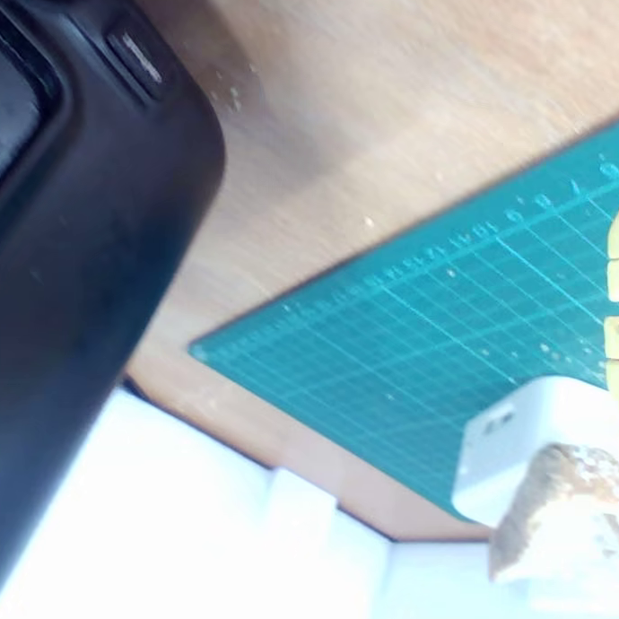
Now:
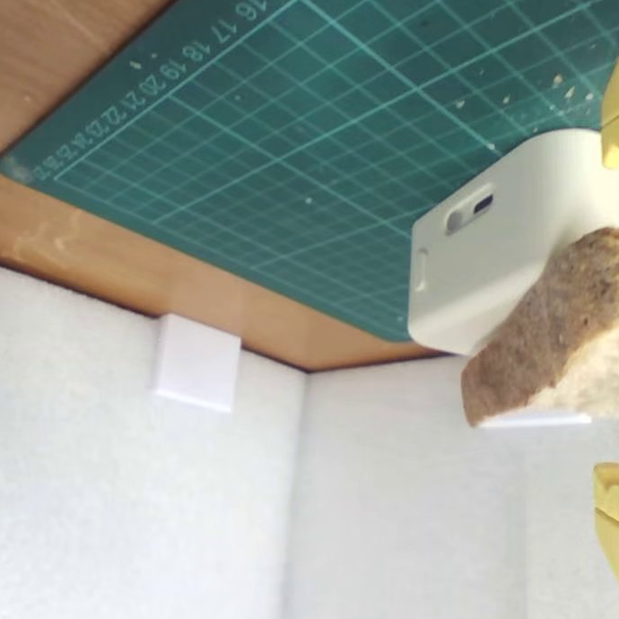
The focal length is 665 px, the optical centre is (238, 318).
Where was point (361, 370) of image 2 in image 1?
[439, 545]
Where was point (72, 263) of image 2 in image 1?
[218, 417]
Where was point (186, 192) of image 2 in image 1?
[306, 380]
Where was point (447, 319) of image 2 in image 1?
[475, 495]
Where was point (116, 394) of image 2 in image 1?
[232, 525]
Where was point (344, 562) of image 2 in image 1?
out of view
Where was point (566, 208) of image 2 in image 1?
[547, 428]
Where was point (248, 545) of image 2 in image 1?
out of view
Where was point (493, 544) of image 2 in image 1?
out of view
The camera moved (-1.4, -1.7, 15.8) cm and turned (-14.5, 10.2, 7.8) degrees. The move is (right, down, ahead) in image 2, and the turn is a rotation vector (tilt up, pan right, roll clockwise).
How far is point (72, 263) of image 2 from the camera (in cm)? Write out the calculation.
In image 1: (218, 417)
Lens distortion: small
Without the rotation = (218, 417) rotated by (14.5, -10.2, -7.8) degrees = (100, 258)
Shift in x = 100 - 72 = 28 px
Pixels from centre = 100 - 238 = -138 px
Depth = (focal length * move right - pixels from centre * move ahead) / shift = (665 * (-1.4) - (-138) * 15.8) / 28 = (-931 - (-2180.4)) / 28 = 1249.4 / 28 = 44.6 cm
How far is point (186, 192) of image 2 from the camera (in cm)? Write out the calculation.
In image 1: (306, 380)
Lens distortion: small
Without the rotation = (306, 380) rotated by (14.5, -10.2, -7.8) degrees = (183, 209)
Shift in y = 209 - 192 = 17 px
Pixels from centre = 209 - 318 = -109 px
Depth = (focal length * move down - pixels from centre * move ahead) / shift = (665 * (-1.7) - (-109) * 15.8) / 17 = (-1130.5 - (-1722.2)) / 17 = 591.7 / 17 = 34.8 cm
